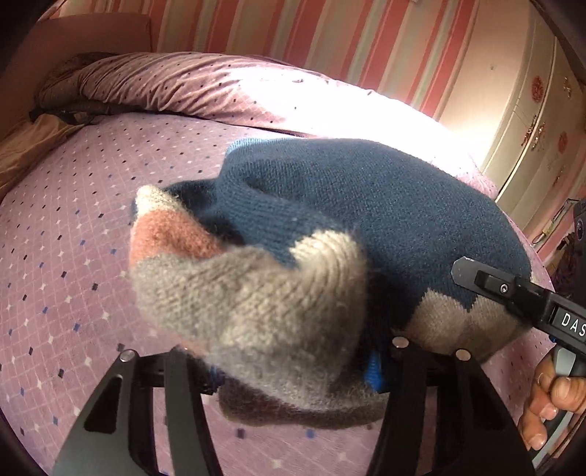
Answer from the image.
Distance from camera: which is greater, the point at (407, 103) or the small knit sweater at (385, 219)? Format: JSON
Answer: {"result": "point at (407, 103)"}
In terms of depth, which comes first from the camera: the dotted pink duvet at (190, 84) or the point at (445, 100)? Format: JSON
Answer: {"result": "dotted pink duvet at (190, 84)"}
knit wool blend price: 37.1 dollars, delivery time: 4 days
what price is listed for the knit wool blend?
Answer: the listed price is 37.1 dollars.
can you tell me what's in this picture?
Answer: a bunched-up navy and grey knit garment is on a bed with pink patterned bedding, with black gripper fingers at the bottom and a hand holding another black device on the right.
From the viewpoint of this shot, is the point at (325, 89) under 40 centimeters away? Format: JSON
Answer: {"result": false}
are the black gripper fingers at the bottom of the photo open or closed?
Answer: they're open, with a gap between the two fingers.
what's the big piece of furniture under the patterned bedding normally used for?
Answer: it's normally used for sleeping or resting on.
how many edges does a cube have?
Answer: a cube has 12 edges.
